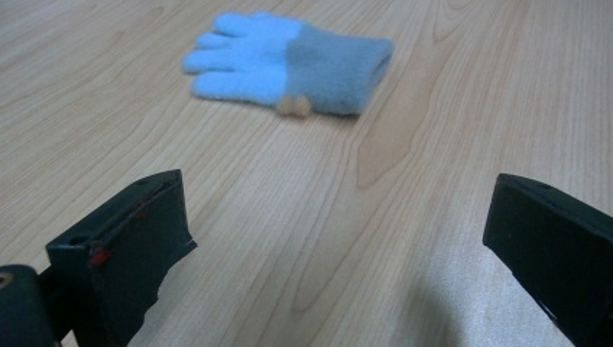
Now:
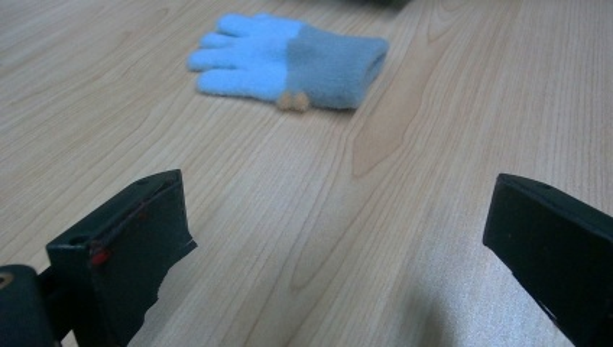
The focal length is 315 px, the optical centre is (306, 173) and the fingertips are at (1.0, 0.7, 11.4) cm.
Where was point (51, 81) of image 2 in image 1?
[40, 84]
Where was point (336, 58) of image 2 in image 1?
[339, 60]
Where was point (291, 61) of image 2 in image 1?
[291, 63]
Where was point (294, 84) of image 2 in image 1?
[294, 88]
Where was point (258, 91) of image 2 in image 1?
[256, 95]
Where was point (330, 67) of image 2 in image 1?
[332, 70]
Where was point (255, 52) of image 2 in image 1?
[253, 54]
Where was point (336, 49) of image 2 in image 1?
[338, 51]
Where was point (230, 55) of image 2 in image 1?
[227, 57]
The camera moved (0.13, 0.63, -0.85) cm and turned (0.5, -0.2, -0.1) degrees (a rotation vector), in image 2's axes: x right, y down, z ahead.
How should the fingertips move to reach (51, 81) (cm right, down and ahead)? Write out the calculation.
Same point in image 1: (40, 84)
Lens distortion: small
With the camera's turn undone = (40, 84) rotated by (-0.5, 0.2, 0.1) degrees = (43, 87)
Parallax in x = 43 − 51 = -8 px, too small to triangulate
Estimated depth ≈ 21.9 cm
Right of the camera ≈ -18.0 cm
Down from the camera ≈ -6.5 cm
Offset = (right, down, depth) − fingertips = (-18.0, -6.5, 21.9) − (1.0, 0.7, 11.4) = (-19.0, -7.2, 10.5) cm
Between the fingers? no
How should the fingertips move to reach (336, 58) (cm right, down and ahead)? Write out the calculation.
Same point in image 1: (339, 60)
Lens distortion: small
With the camera's turn undone = (339, 60) rotated by (-0.5, 0.2, 0.1) degrees = (340, 63)
Parallax in y = 63 − 58 = 5 px, too small to triangulate
Estimated depth ≈ 18.1 cm
Right of the camera = (x − centre x) × depth / focal length = (336 − 306) × 18.1 / 315 = 1.7 cm
Down from the camera = (y − centre y) × depth / focal length = (58 − 173) × 18.1 / 315 = -6.6 cm
Offset = (right, down, depth) − fingertips = (1.7, -6.6, 18.1) − (1.0, 0.7, 11.4) = (0.7, -7.3, 6.7) cm
Between the fingers? no
